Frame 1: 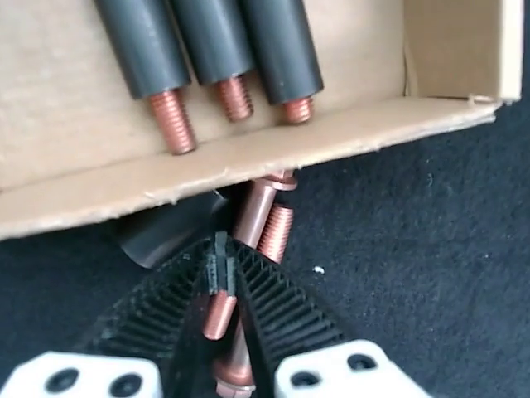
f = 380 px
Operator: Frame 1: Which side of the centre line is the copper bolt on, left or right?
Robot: left
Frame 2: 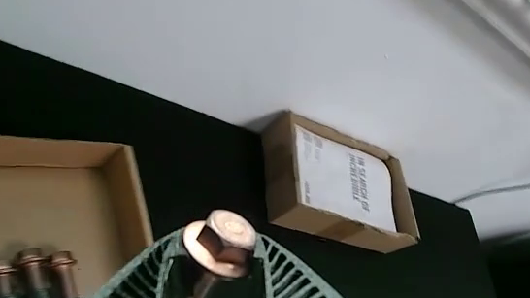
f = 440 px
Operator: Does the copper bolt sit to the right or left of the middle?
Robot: left
